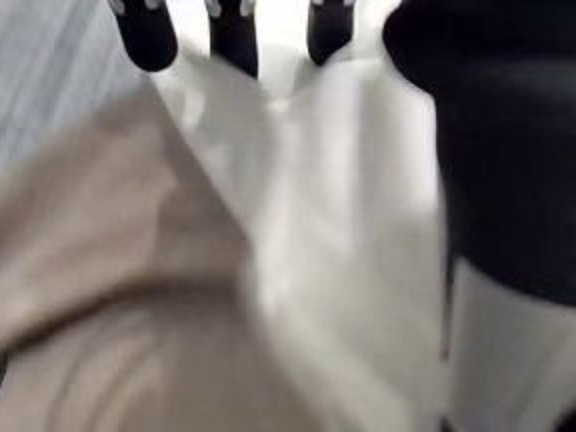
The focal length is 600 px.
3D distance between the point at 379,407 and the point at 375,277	3.2 cm.
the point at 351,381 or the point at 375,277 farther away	The point at 375,277.
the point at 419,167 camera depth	13.4 cm.
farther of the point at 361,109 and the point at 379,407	The point at 361,109.
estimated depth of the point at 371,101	14.8 cm.
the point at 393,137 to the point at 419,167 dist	1.1 cm.
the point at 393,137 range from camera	14.1 cm.
